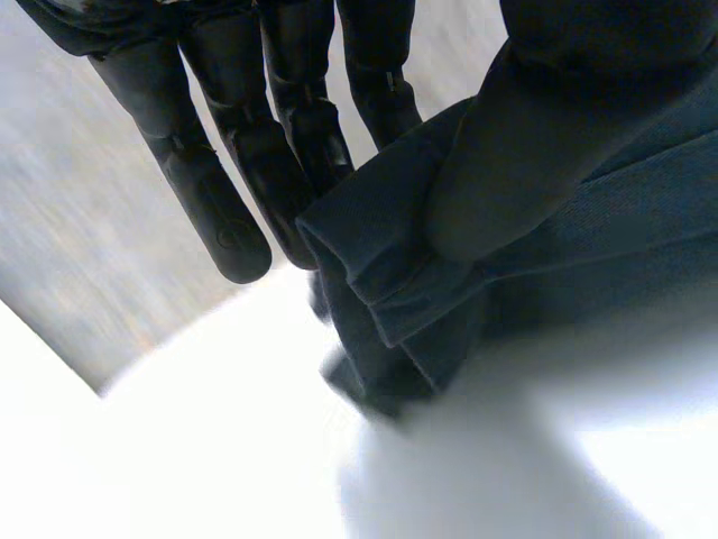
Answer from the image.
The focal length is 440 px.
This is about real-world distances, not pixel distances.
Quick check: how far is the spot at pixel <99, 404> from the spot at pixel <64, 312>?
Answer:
Looks like 0.131 m.
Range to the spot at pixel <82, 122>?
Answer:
Maybe 0.523 m.
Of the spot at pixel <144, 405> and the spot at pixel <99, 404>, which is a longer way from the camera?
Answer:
The spot at pixel <99, 404>, it's more distant.
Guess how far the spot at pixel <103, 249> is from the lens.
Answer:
The camera is 0.565 m from the spot at pixel <103, 249>.
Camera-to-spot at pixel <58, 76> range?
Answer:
I'd say 0.506 m.
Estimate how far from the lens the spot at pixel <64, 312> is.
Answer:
0.573 m, roughly.
